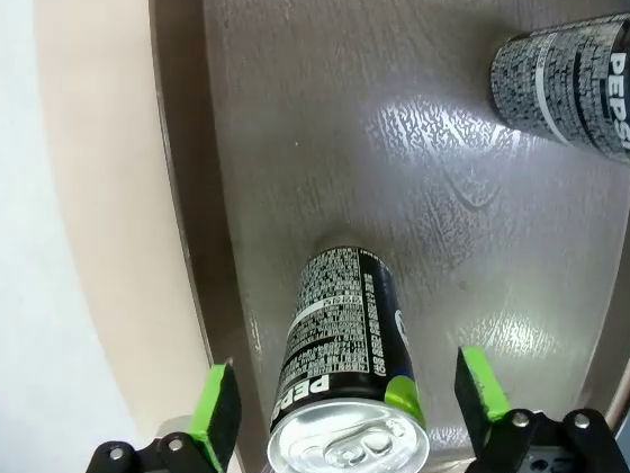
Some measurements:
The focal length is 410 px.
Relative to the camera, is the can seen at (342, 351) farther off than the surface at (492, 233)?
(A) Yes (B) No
(B) No
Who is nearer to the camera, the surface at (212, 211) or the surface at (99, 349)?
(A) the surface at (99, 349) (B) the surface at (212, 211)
(B) the surface at (212, 211)
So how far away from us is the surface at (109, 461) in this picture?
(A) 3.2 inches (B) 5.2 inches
(A) 3.2 inches
